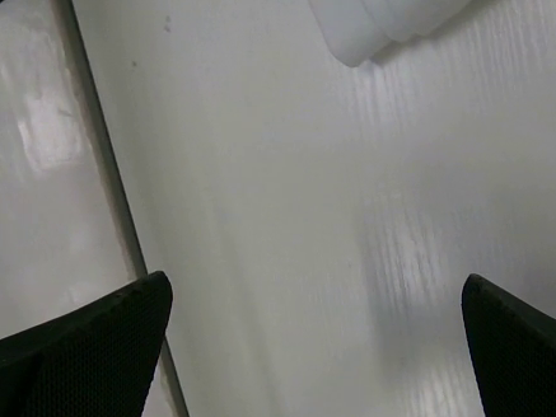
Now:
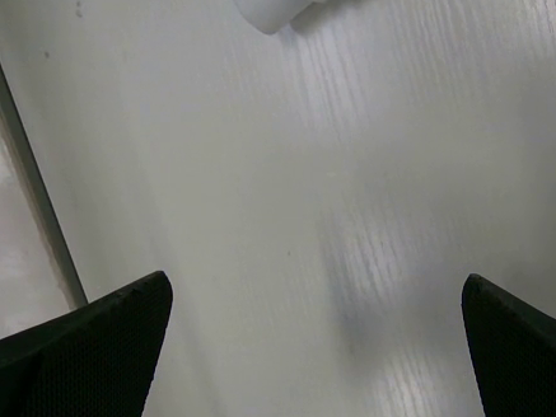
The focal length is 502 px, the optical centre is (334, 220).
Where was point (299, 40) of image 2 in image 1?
[376, 70]
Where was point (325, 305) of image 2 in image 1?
[380, 317]
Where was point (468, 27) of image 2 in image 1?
[543, 67]
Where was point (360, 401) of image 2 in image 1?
[407, 410]
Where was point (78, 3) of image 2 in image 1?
[167, 18]
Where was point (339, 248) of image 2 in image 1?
[398, 265]
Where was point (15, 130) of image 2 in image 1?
[100, 129]
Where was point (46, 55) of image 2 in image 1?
[133, 63]
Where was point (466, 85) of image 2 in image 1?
[536, 122]
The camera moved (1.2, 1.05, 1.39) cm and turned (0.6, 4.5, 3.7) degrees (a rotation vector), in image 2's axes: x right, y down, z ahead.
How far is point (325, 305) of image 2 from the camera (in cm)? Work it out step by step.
In image 1: (380, 317)
Lens distortion: small
Without the rotation = (380, 317) rotated by (-0.6, -4.5, -3.7) degrees = (347, 320)
Disparity in x = 347 - 325 = 22 px
Pixels from centre = 347 - 334 = 13 px
Depth = (focal length * move right - pixels from centre * move ahead) / disparity = (502 * 1.2 - 13 * 1.39) / 22 = (602.4 - 18.07) / 22 = 584.33 / 22 = 26.6 cm
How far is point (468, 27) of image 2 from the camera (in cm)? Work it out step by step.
In image 1: (543, 67)
Lens distortion: small
Without the rotation = (543, 67) rotated by (-0.6, -4.5, -3.7) degrees = (488, 65)
Disparity in y = 65 - 27 = 38 px
Pixels from centre = 65 - 220 = -155 px
Depth = (focal length * move down - pixels from centre * move ahead) / disparity = (502 * 1.05 - (-155) * 1.39) / 38 = (527.1 - (-215.45)) / 38 = 742.55 / 38 = 19.5 cm
